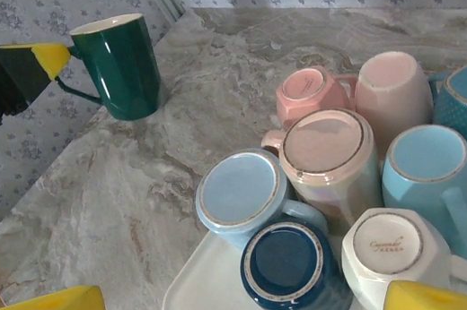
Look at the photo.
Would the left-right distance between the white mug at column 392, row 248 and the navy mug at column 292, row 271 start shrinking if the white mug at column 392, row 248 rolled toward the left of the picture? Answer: yes
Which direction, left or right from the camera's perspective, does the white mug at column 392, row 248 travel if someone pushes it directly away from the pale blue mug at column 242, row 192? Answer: right
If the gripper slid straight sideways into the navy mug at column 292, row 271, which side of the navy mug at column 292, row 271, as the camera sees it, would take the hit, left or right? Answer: left
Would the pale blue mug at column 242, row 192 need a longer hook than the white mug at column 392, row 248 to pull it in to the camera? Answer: yes
